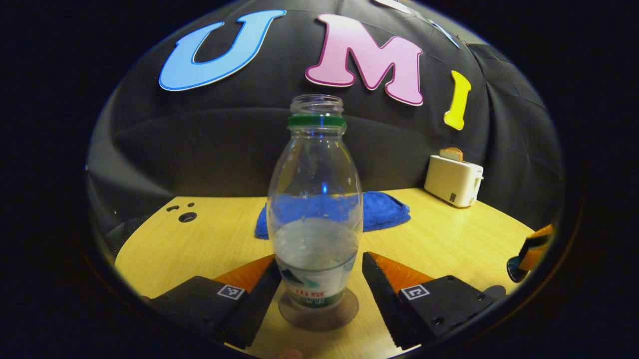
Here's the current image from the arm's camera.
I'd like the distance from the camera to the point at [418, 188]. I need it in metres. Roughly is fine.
0.59
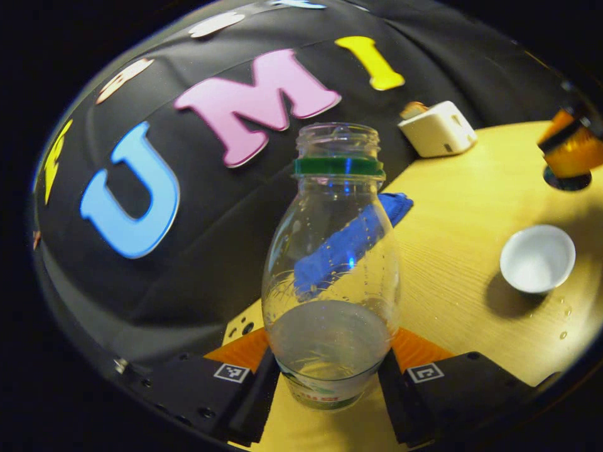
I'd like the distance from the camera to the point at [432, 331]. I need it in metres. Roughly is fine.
0.16
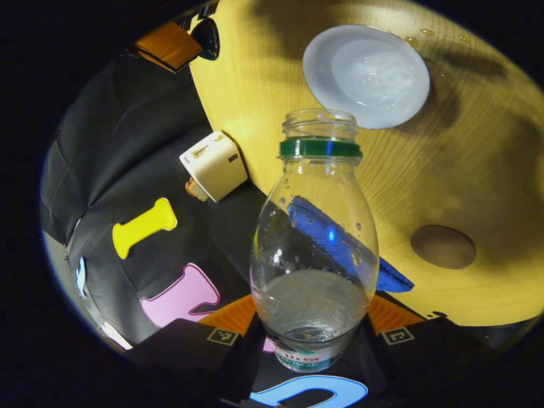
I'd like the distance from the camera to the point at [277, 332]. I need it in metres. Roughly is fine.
0.07
